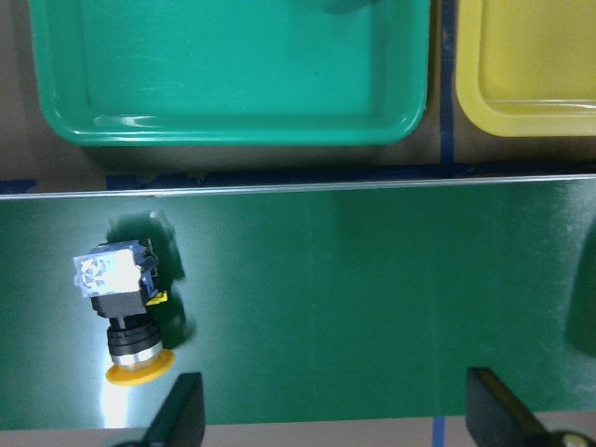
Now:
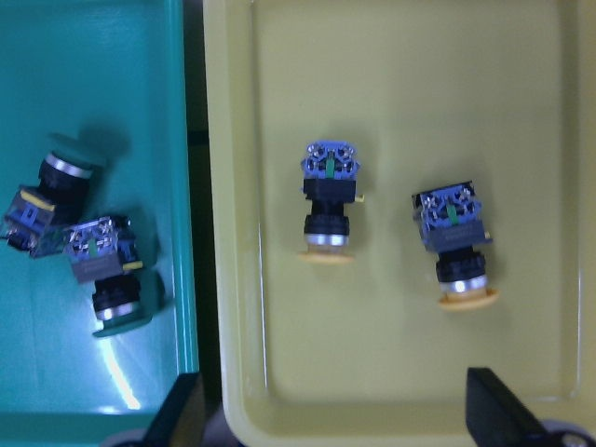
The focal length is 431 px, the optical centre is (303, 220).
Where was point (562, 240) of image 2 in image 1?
out of view
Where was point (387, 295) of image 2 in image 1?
out of view
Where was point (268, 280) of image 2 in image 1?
out of view
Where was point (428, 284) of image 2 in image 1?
out of view
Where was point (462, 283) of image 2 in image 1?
out of view
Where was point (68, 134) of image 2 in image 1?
out of view
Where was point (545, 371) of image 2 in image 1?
out of view
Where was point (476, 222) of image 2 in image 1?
out of view
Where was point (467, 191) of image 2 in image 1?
out of view
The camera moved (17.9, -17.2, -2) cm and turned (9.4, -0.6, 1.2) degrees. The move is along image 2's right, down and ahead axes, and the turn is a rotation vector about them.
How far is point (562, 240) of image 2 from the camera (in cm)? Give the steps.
In image 1: out of view, so can't triangulate
Estimated depth: about 28.5 cm
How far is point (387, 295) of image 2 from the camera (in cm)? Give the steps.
In image 1: out of view, so can't triangulate
Estimated depth: about 29.5 cm
